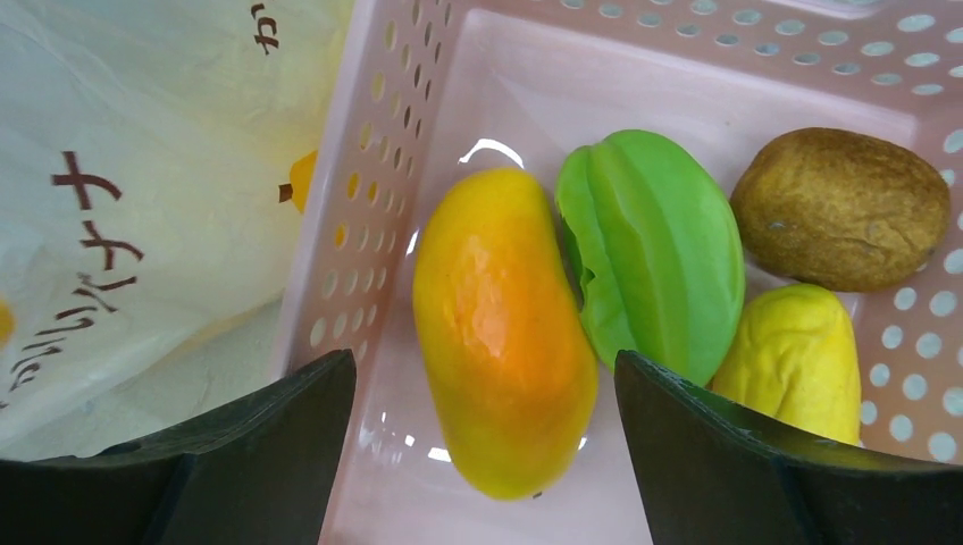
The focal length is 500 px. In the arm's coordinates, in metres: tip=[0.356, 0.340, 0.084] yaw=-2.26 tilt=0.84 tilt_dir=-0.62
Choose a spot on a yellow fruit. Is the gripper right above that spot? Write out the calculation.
Yellow fruit: pixel (507, 349)
Going straight down, the gripper lands at: (487, 361)
Error right in the picture ≈ 0.006 m
Error up in the picture ≈ 0.004 m
Picture right, in the arm's axes = (cos(yaw), sin(yaw)) = (cos(-2.26), sin(-2.26)) = (-0.636, -0.772)
Picture up, in the arm's axes = (-sin(yaw), cos(yaw)) = (0.772, -0.636)
Move = error right · picture right + error up · picture up = 0.006 · (-0.636, -0.772) + 0.004 · (0.772, -0.636) = (-0.001, -0.007) m
Target = tip + move = (0.356, 0.340) + (-0.001, -0.007) = (0.355, 0.333) m
Length of the move = √((-0.001)² + (-0.007)²) = 0.007 m
Lined up (within 0.02 m)? 0.007 < 0.02, so yes
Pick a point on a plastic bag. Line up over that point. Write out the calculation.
Plastic bag: pixel (189, 254)
Going straight down, the gripper lands at: (487, 361)
Error right in the picture ≈ -0.061 m
Error up in the picture ≈ 0.030 m
Picture right, in the arm's axes = (cos(yaw), sin(yaw)) = (cos(-2.26), sin(-2.26)) = (-0.636, -0.772)
Picture up, in the arm's axes = (-sin(yaw), cos(yaw)) = (0.772, -0.636)
Move = error right · picture right + error up · picture up = -0.061 · (-0.636, -0.772) + 0.030 · (0.772, -0.636) = (0.062, 0.028) m
Target = tip + move = (0.356, 0.340) + (0.062, 0.028) = (0.418, 0.368) m
Length of the move = √(0.062² + 0.028²) = 0.068 m
Lined up already (within 0.02 m)? 0.068 ≥ 0.02, so no
